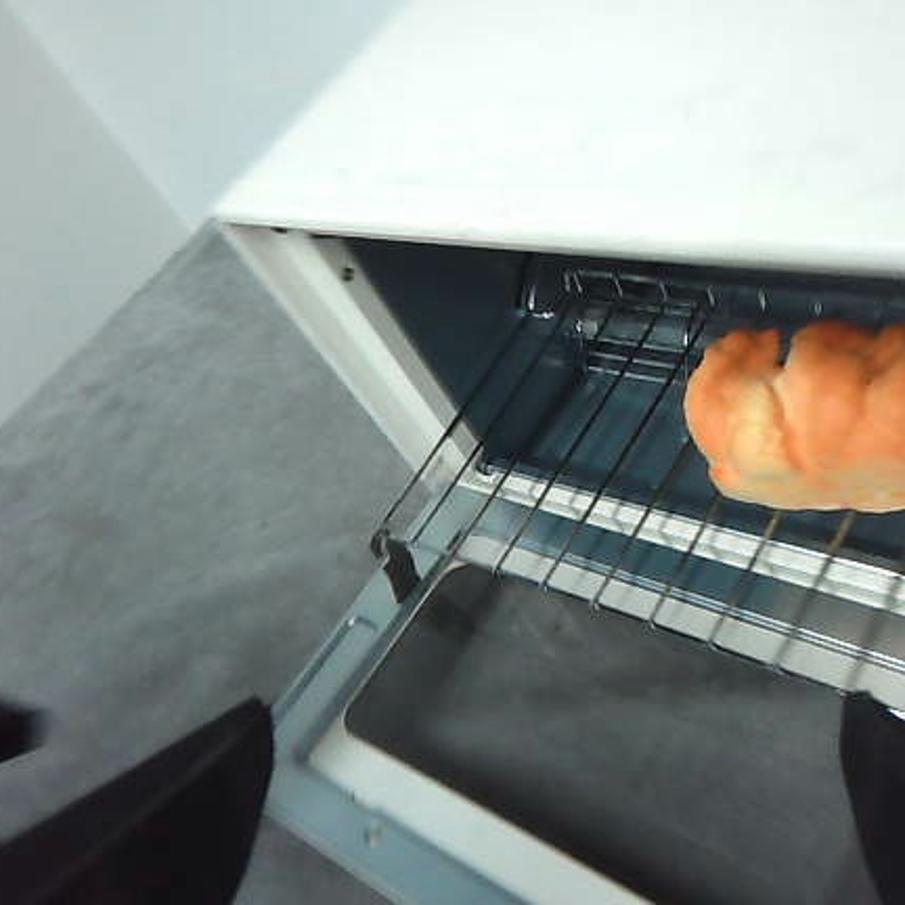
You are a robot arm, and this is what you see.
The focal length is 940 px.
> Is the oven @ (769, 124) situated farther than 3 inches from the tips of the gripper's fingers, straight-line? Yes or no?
Yes
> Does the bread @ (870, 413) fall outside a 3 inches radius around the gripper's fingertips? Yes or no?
Yes
